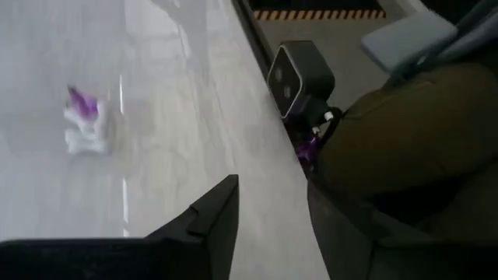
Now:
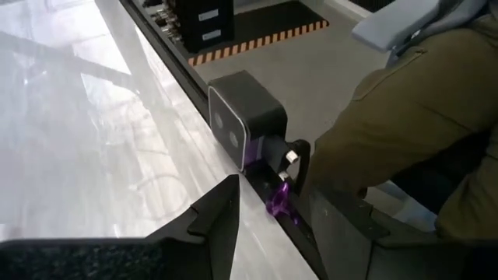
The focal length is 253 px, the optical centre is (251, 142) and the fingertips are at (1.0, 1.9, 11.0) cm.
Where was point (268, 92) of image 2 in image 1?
[324, 61]
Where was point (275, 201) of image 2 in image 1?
[302, 148]
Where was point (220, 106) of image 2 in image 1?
[285, 63]
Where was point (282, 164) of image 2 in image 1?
[318, 120]
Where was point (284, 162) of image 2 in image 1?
[321, 119]
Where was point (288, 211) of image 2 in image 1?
[309, 158]
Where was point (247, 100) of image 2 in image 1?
[308, 63]
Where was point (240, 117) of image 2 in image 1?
[301, 75]
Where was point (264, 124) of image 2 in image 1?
[316, 85]
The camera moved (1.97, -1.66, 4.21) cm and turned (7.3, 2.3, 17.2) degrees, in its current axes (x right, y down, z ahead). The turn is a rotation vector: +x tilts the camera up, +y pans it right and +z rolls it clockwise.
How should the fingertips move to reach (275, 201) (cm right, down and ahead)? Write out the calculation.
Same point in image 1: (302, 148)
Lens distortion: small
With the camera's turn undone = (302, 148) rotated by (-7.3, -2.3, -17.2) degrees = (296, 166)
Parallax in y = 166 - 201 = -35 px
Pixels from centre = 166 - 142 = 24 px
Depth = (focal length * move down - pixels from centre * move ahead) / parallax = (253 * (-1.66) - 24 * 4.21) / (-35) = (-419.98 - 101.04) / (-35) = -521.02 / (-35) = 14.9 cm
Right of the camera = (x - centre x) * depth / focal length = (275 - 251) * 14.9 / 253 = 1.4 cm
Down from the camera = (y - centre y) * depth / focal length = (201 - 142) * 14.9 / 253 = 3.5 cm
Offset = (right, down, depth) - fingertips = (1.4, 3.5, 14.9) - (1.0, 1.9, 11.0) = (0.4, 1.6, 3.9) cm
Is that point where the fingertips would close? no
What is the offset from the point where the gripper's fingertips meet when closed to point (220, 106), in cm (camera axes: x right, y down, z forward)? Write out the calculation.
Same point in image 1: (285, 63)
Lens distortion: small
With the camera's turn undone = (285, 63) rotated by (-7.3, -2.3, -17.2) degrees = (255, 92)
Parallax in x = 255 - 220 = 35 px
Pixels from centre = 255 - 251 = 4 px
Depth = (focal length * move right - pixels from centre * move ahead) / parallax = (253 * 1.97 - 4 * 4.21) / 35 = (498.41 - 16.84) / 35 = 481.57 / 35 = 13.8 cm
Right of the camera = (x - centre x) * depth / focal length = (220 - 251) * 13.8 / 253 = -1.7 cm
Down from the camera = (y - centre y) * depth / focal length = (106 - 142) * 13.8 / 253 = -2.0 cm
Offset = (right, down, depth) - fingertips = (-1.7, -2.0, 13.8) - (1.0, 1.9, 11.0) = (-2.7, -3.9, 2.8) cm
Is that point where the fingertips would close? no
